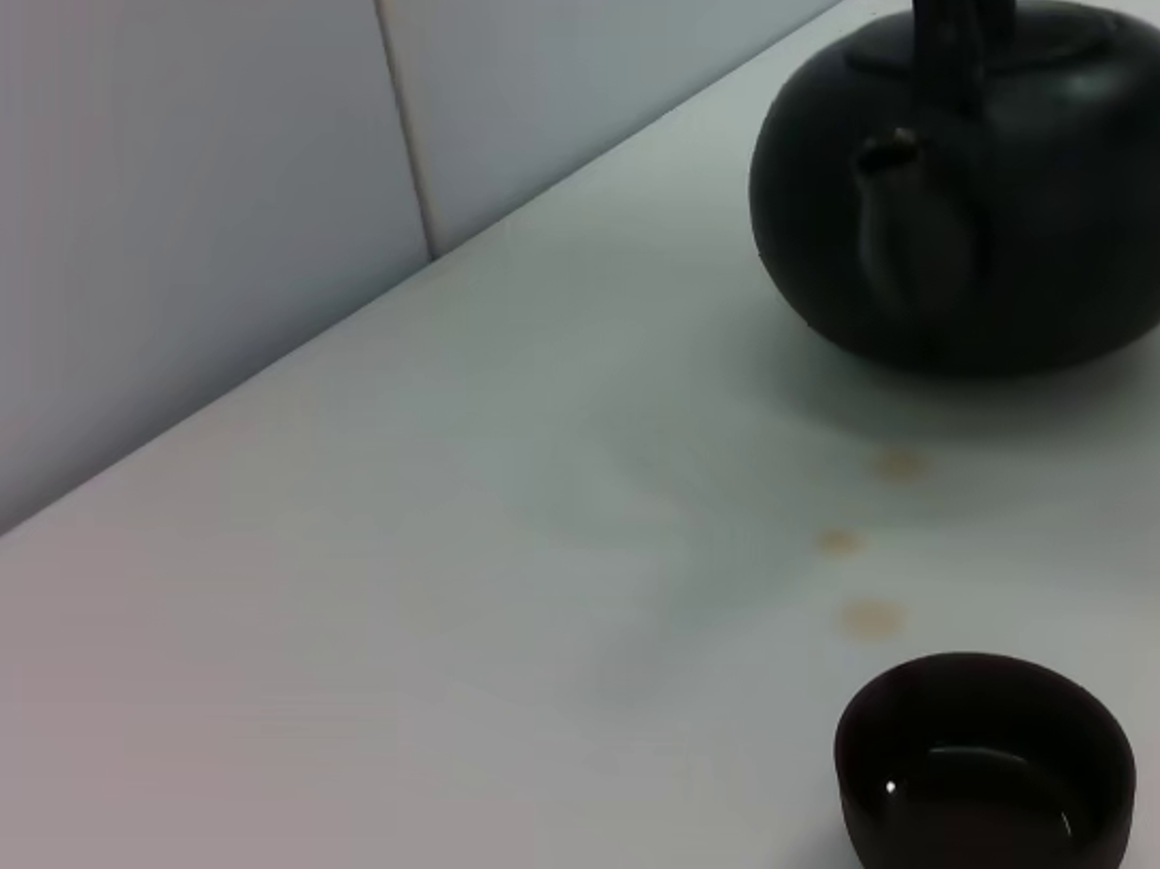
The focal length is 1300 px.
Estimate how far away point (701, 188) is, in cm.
53.3
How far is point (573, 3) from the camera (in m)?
0.545
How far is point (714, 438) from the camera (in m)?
0.372
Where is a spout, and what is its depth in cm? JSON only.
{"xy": [915, 223], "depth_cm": 32.3}
